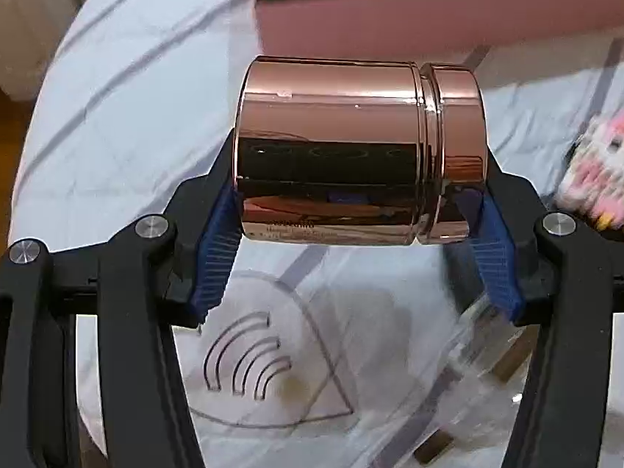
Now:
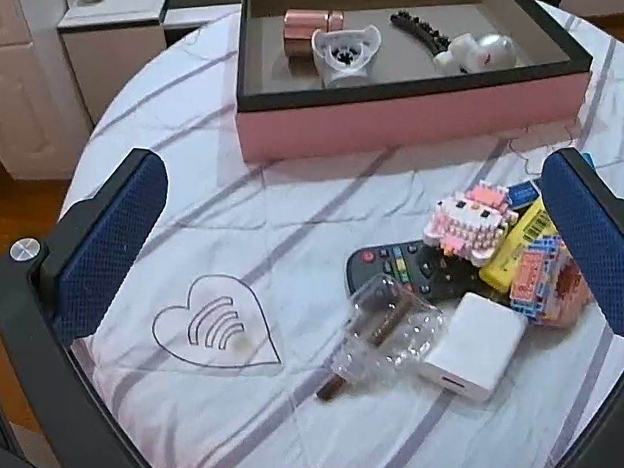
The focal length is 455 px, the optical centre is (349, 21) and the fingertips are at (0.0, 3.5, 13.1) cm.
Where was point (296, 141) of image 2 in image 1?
[341, 43]
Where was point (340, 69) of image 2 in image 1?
out of view
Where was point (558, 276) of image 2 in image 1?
out of view
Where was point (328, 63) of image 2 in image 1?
out of view
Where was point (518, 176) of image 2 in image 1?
out of view
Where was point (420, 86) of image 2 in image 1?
out of view
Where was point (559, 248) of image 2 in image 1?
out of view
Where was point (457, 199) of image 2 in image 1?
[608, 136]
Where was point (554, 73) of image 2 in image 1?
out of view
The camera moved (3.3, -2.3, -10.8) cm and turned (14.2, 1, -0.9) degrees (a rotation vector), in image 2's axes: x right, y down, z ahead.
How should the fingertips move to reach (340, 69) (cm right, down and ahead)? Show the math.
Match in image 1: out of view, so can't triangulate
Estimated depth ≈ 35.5 cm
Right of the camera = (x − centre x) × depth / focal length = (340 − 349) × 35.5 / 455 = -0.7 cm
Down from the camera = (y − centre y) × depth / focal length = (69 − 21) × 35.5 / 455 = 3.7 cm
Offset = (right, down, depth) − fingertips = (-0.7, 3.7, 35.5) − (0.0, 3.5, 13.1) = (-0.7, 0.2, 22.4) cm
Between the fingers? no
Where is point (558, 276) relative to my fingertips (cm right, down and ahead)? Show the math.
Match in image 1: out of view, so can't triangulate
Estimated depth ≈ 19.3 cm
Right of the camera ≈ 11.0 cm
Down from the camera ≈ 13.4 cm
Offset = (right, down, depth) − fingertips = (11.0, 13.4, 19.3) − (0.0, 3.5, 13.1) = (11.0, 9.9, 6.2) cm
Between the fingers? no
